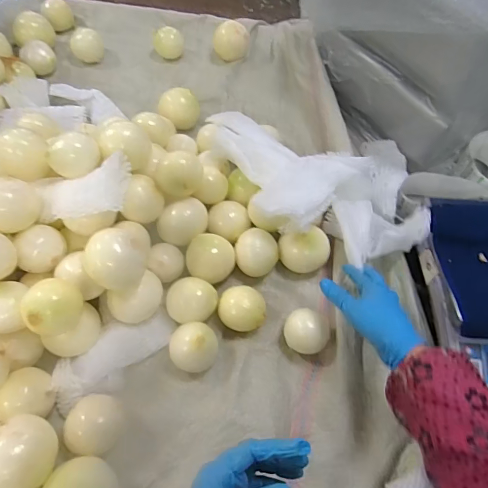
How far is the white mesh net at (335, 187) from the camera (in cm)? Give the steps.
Edges: (206, 120), (428, 235)
True size ~ 41.7 cm
Size in the image = sqrt((428 - 206)**2 + (235 - 120)**2) = 250 px
Focal length ~ 400 px
Distance from the camera = focal length * true size / size in the image = 400 * 41.7 / 250 = 66.7 cm
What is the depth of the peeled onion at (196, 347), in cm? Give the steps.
Edges: (193, 322), (193, 373)
True size ~ 6.9 cm
Size in the image = 373 - 322 = 51 px
Distance from the camera = focal length * true size / size in the image = 400 * 6.9 / 51 = 54.1 cm
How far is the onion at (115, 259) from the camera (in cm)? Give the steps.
Edges: (113, 227), (113, 291)
True size ~ 8.5 cm
Size in the image = 291 - 227 = 64 px
Distance from the camera = focal length * true size / size in the image = 400 * 8.5 / 64 = 53.1 cm
